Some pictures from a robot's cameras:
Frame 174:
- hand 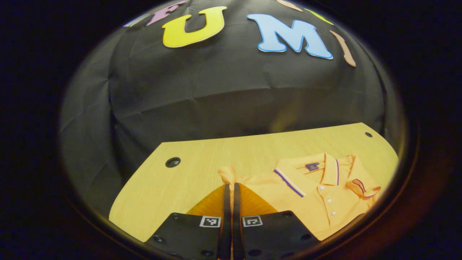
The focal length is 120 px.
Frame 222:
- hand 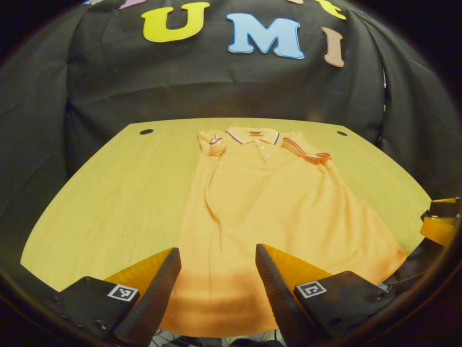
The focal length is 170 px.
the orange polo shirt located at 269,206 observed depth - 28.1 cm
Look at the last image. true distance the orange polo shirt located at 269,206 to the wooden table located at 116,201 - 28.9 cm
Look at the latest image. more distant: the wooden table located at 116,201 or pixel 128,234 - the wooden table located at 116,201
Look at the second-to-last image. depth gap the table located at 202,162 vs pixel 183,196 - 11.0 cm
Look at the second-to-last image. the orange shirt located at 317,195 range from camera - 15.2 cm
